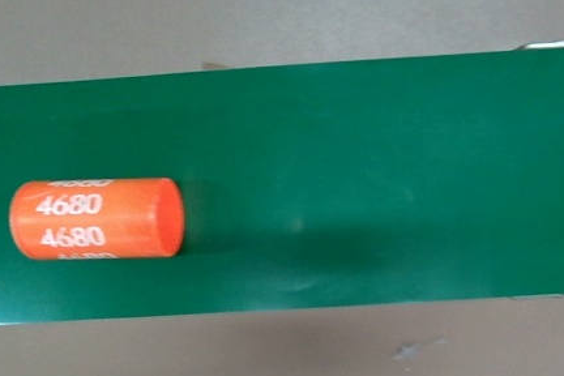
Side to side, the width of the orange cylinder is about 1.7 inches.
The orange cylinder is at a depth of 10.8 inches.
